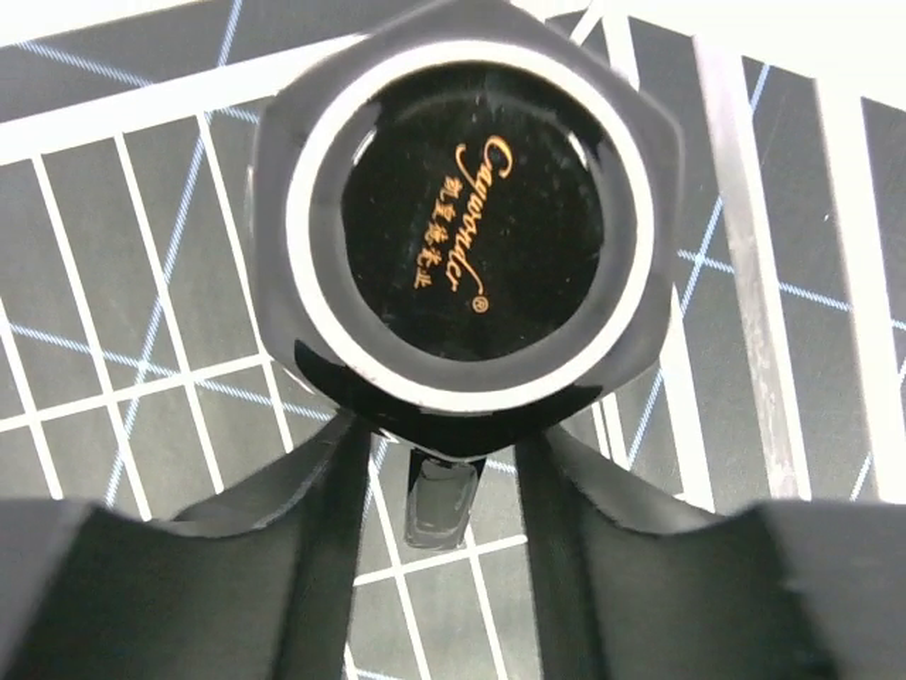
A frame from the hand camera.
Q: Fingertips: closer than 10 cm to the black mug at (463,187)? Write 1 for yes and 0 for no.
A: 1
